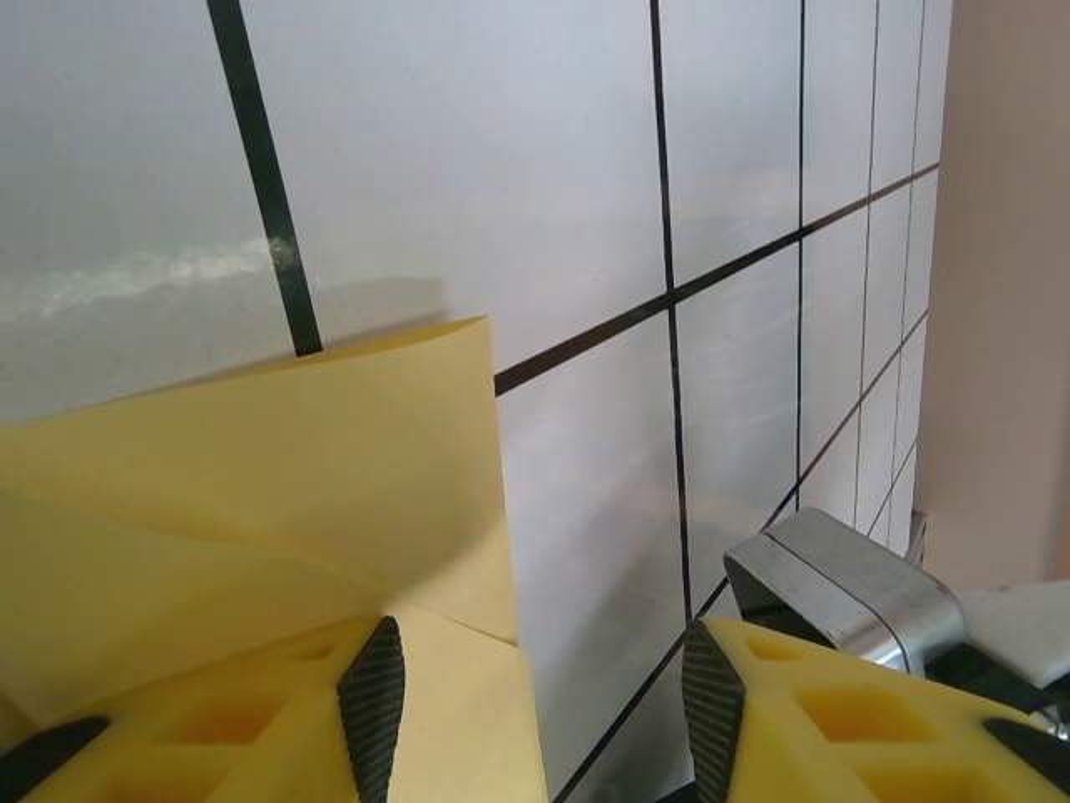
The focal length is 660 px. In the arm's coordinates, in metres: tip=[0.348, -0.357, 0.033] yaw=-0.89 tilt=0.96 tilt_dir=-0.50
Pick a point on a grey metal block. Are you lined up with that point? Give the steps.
Grey metal block: pixel (845, 577)
Going straight down, the gripper lands at: (432, 604)
Error right in the picture ~ 0.058 m
Error up in the picture ~ -0.003 m
Picture right, in the arm's axes = (cos(yaw), sin(yaw)) = (cos(-0.89), sin(-0.89)) = (0.629, -0.777)
Picture up, in the arm's axes = (-sin(yaw), cos(yaw)) = (0.777, 0.629)
Move = error right * picture right + error up * picture up = 0.058 * (0.629, -0.777) + (-0.003) * (0.777, 0.629) = (0.034, -0.047) m
Goal = tip + move = (0.348, -0.357) + (0.034, -0.047) = (0.382, -0.404) m
Length of the move = sqrt(0.034**2 + (-0.047)**2) = 0.058 m
Lined up (within 0.02 m)? 0.058 >= 0.02, so no
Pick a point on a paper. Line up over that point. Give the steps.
Paper: pixel (253, 485)
Going straight down, the gripper lands at: (432, 604)
Error right in the picture ~ -0.029 m
Error up in the picture ~ 0.026 m
Picture right, in the arm's axes = (cos(yaw), sin(yaw)) = (cos(-0.89), sin(-0.89)) = (0.629, -0.777)
Picture up, in the arm's axes = (-sin(yaw), cos(yaw)) = (0.777, 0.629)
Move = error right * picture right + error up * picture up = -0.029 * (0.629, -0.777) + 0.026 * (0.777, 0.629) = (0.002, 0.039) m
Goal = tip + move = (0.348, -0.357) + (0.002, 0.039) = (0.350, -0.318) m
Length of the move = sqrt(0.002**2 + 0.039**2) = 0.039 m
Lined up to begin with (within 0.02 m)? 0.039 >= 0.02, so no
